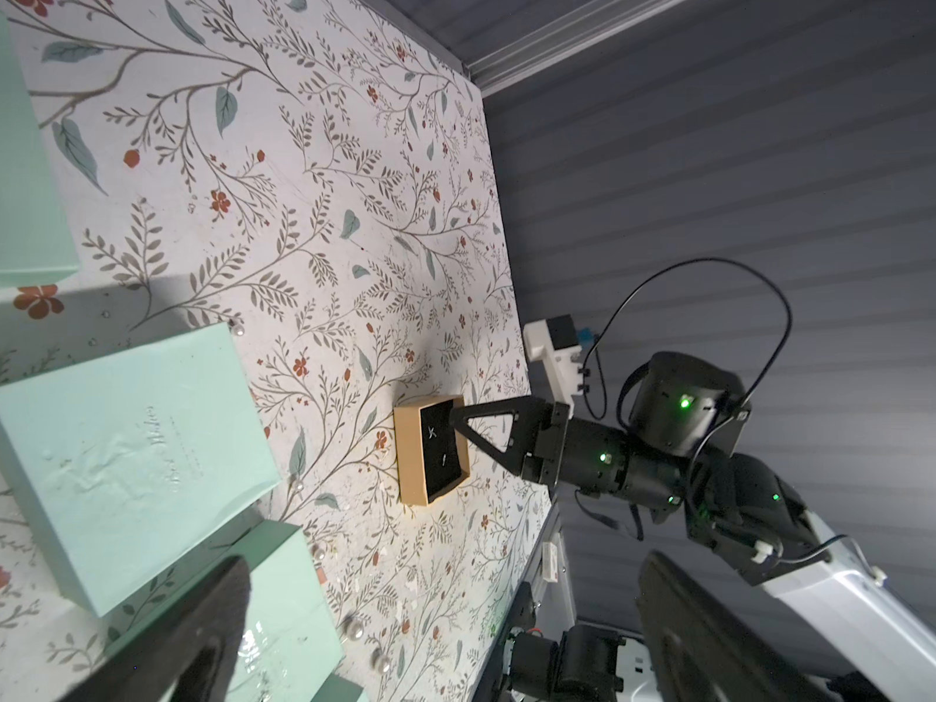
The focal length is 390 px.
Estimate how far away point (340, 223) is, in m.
0.34
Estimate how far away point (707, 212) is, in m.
0.57
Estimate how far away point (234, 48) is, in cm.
26.8
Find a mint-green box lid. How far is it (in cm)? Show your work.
Location: (127, 440)
Edges: (95, 359), (167, 566)
Apparent size = √((167 − 95)² + (566 − 359)²) = 219 px
True size ≈ 9.1 cm
Depth = focal length × true size ÷ apparent size = 390 × 9.1 ÷ 219 = 16.2 cm
